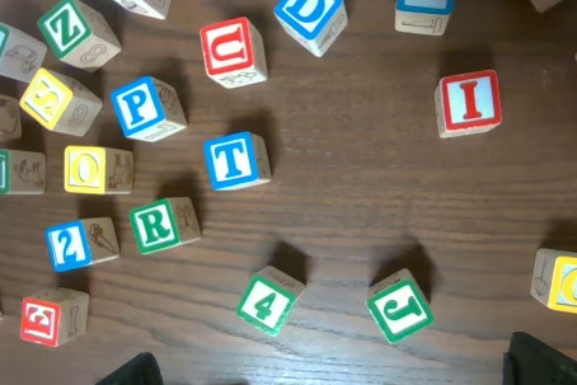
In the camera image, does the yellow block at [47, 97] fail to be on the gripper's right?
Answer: yes
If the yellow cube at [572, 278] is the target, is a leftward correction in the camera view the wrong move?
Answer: yes
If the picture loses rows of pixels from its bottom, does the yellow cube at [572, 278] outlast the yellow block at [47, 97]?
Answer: no
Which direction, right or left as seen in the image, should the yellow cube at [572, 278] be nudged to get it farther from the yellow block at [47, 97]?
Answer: right
